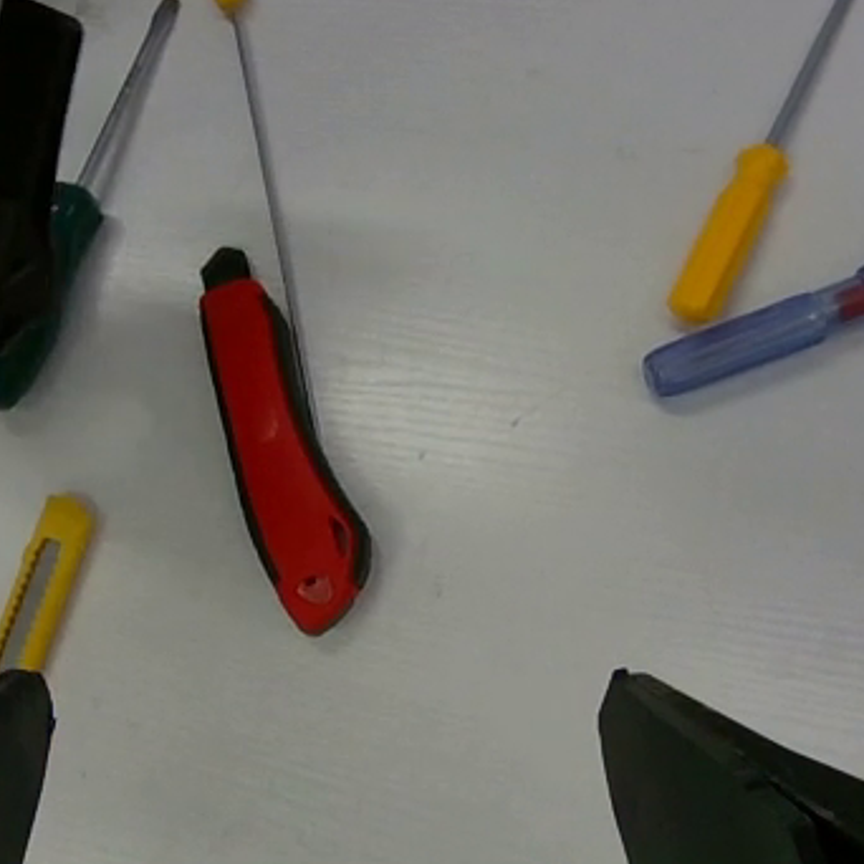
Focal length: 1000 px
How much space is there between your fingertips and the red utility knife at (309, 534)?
The gap is 0.204m.

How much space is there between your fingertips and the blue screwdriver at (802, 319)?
The gap is 0.260m.

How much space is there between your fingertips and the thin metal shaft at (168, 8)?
The gap is 0.383m.

